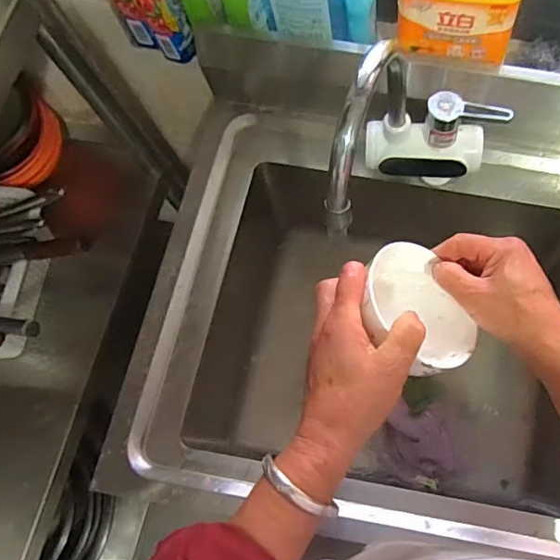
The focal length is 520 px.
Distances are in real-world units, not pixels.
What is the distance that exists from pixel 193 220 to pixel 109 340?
12.58 inches

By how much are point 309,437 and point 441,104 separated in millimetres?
433

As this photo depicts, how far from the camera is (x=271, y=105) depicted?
2.685 feet

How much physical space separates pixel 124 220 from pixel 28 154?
0.18 metres

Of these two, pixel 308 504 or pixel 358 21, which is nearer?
pixel 308 504

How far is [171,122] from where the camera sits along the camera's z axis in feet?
3.23

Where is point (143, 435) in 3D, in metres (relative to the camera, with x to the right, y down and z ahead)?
(-0.158, 0.192, 0.674)

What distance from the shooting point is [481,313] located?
15.16 inches

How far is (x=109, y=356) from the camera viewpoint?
0.97 metres

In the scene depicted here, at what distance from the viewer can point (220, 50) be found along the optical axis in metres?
0.77

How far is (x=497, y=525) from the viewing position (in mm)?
574

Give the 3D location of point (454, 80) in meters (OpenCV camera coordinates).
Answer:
(0.251, -0.282, 0.714)

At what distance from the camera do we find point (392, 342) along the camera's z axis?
36.0 cm

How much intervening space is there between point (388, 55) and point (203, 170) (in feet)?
1.21

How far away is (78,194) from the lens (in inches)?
43.89

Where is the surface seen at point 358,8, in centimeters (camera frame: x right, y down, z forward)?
(10.8, -35.1, 68.1)

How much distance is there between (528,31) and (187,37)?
1.578ft

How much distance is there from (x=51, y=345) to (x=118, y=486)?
1.379ft

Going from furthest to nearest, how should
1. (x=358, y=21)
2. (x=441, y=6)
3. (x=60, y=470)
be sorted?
(x=60, y=470) > (x=358, y=21) > (x=441, y=6)

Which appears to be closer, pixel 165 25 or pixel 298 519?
pixel 298 519

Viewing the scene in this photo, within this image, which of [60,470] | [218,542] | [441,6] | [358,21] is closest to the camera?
[218,542]

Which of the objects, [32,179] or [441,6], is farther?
[32,179]

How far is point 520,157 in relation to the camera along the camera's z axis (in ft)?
2.38
